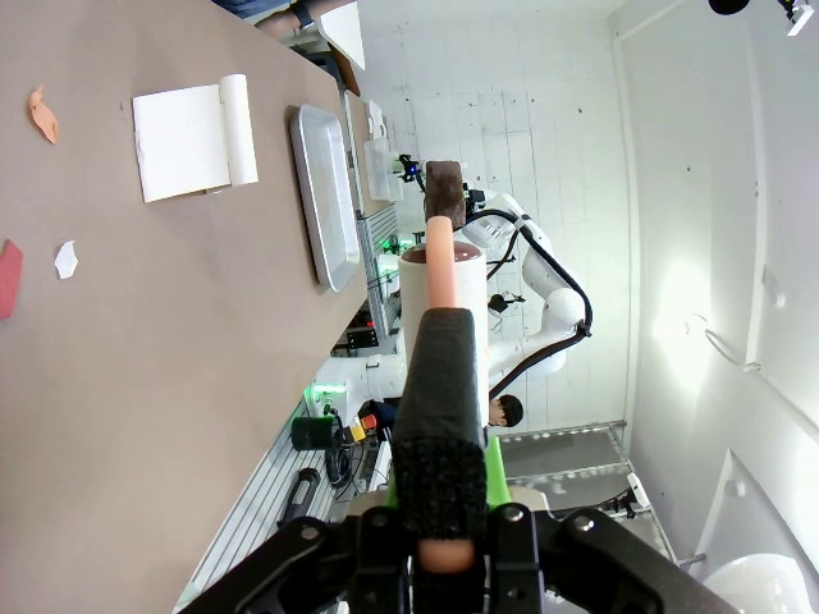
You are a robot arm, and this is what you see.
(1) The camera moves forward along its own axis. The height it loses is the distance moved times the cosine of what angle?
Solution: Around 83 deg
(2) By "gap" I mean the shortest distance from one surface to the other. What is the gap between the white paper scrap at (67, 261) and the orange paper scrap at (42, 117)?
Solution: Around 3.0 inches
